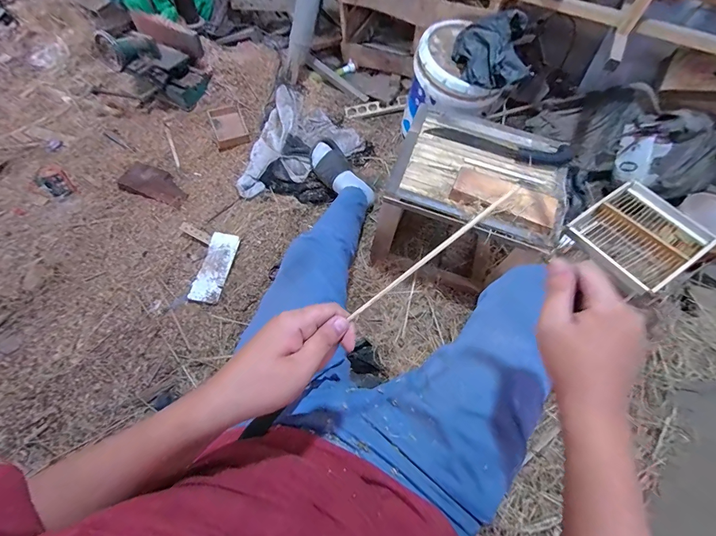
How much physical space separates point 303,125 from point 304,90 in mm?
221

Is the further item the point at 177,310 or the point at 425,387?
the point at 177,310

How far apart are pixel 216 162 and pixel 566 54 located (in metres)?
1.524

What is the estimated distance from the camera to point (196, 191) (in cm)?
118.9

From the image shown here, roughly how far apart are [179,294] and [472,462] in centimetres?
88.7

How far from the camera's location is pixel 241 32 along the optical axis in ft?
5.101

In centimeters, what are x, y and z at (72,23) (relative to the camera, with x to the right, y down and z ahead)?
(-128.1, -110.0, 155.4)

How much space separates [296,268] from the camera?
0.714 metres

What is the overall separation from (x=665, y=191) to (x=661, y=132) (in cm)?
19.9

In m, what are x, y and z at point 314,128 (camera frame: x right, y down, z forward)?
(-0.164, -0.527, 1.306)

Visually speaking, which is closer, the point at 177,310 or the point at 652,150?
the point at 177,310

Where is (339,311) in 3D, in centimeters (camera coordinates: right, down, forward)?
(-1.8, 4.2, 32.7)

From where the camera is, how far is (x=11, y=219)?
41.93 inches

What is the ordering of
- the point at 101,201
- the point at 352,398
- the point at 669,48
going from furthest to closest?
the point at 669,48, the point at 101,201, the point at 352,398

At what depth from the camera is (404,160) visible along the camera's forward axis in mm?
854

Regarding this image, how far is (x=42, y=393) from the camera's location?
32.45 inches

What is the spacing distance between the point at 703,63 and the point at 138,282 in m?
1.989

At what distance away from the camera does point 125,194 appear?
3.773 ft

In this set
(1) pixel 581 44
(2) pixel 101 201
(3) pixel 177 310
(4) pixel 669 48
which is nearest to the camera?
(3) pixel 177 310

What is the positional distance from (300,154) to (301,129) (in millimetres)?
109

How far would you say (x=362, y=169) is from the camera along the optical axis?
1299 millimetres

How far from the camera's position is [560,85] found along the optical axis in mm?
1567

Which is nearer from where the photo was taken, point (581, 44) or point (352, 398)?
point (352, 398)
